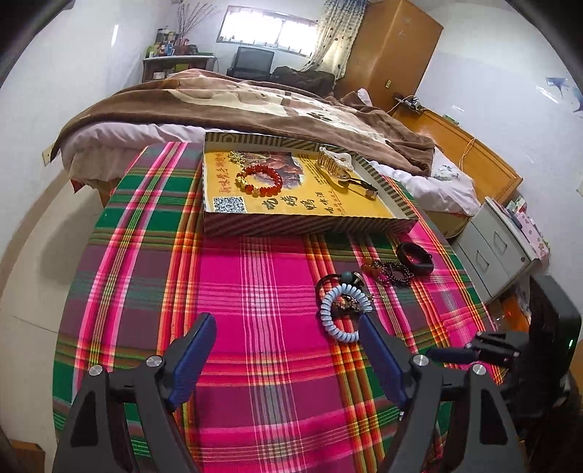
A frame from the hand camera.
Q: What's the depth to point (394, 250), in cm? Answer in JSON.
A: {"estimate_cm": 30.5}
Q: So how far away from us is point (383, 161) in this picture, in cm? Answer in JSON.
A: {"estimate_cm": 79.3}
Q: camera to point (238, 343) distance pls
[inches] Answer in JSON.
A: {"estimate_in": 6.4}
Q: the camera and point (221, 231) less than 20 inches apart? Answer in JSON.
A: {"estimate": true}
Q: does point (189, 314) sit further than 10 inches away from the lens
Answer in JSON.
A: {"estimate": false}
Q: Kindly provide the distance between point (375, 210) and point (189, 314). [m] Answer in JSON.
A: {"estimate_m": 0.326}
